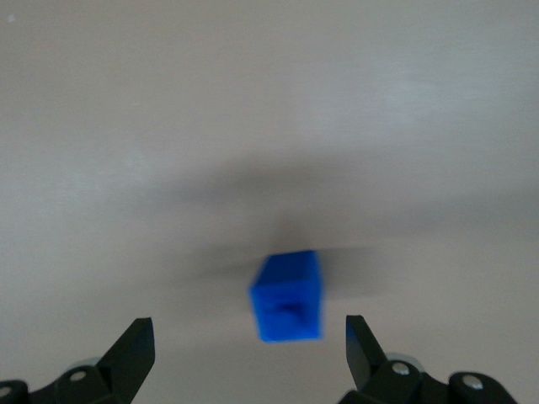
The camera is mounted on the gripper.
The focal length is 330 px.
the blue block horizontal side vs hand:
Right
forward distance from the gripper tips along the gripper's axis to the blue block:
3.2in
